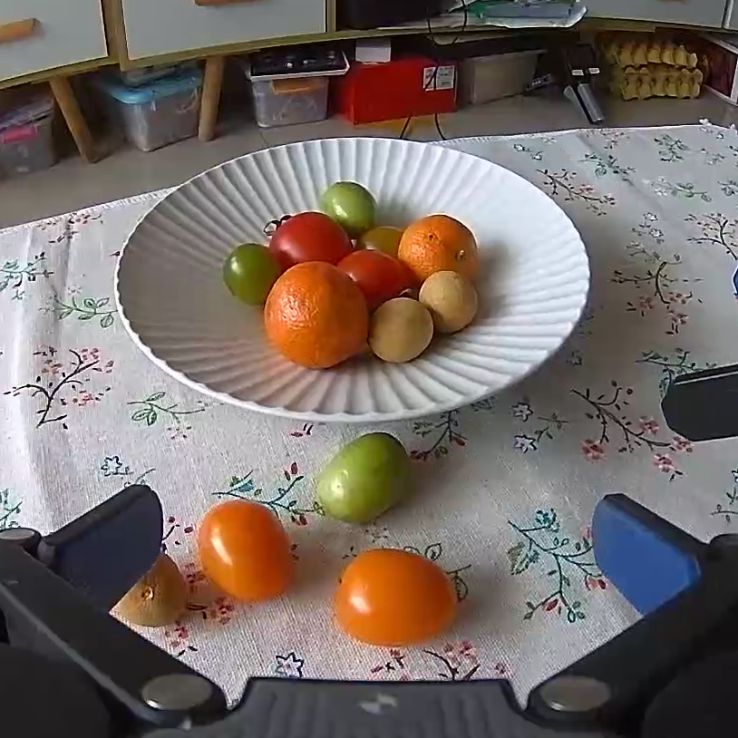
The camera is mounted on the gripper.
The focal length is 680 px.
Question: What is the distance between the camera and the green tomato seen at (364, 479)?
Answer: Roughly 22.5 cm.

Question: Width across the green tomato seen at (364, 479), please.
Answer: Roughly 3.5 cm.

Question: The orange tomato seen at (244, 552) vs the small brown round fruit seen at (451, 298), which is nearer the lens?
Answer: The orange tomato.

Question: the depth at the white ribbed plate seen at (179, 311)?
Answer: Roughly 27.7 cm.

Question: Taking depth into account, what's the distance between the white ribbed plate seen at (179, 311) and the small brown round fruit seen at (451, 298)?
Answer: Roughly 11.3 cm.

